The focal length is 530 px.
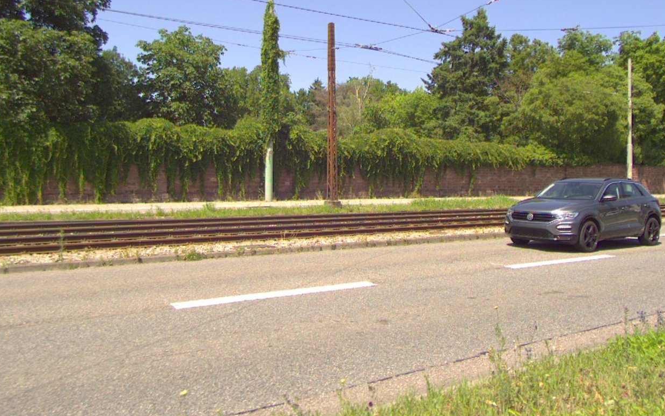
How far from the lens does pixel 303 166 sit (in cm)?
2603

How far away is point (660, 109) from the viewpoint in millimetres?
52079

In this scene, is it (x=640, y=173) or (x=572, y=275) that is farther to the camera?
(x=640, y=173)

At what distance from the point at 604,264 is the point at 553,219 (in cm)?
308

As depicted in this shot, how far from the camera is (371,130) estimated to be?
28603 millimetres

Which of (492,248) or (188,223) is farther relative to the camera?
(188,223)

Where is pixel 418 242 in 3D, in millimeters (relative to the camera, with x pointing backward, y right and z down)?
(-11849, 1866, 718)

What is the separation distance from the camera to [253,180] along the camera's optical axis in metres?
24.7

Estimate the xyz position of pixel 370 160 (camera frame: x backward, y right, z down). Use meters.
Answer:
(-28.42, 1.99, -2.44)

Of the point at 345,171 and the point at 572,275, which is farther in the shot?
the point at 345,171

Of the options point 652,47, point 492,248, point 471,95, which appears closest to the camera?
point 492,248

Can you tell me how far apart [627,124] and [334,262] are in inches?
1701

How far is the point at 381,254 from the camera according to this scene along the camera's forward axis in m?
9.90

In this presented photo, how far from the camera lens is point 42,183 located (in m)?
19.4

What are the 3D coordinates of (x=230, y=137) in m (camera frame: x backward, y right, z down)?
(-23.53, -4.64, -3.03)

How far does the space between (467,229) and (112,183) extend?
562 inches

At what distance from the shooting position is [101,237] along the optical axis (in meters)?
11.7

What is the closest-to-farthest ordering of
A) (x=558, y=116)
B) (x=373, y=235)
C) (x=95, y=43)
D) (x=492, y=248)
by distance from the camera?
(x=492, y=248) → (x=373, y=235) → (x=95, y=43) → (x=558, y=116)

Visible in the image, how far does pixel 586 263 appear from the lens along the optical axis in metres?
9.41

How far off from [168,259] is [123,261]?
28.4 inches

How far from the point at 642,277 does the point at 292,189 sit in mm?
18884

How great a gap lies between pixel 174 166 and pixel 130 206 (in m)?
5.67

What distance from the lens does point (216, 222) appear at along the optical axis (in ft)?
49.1
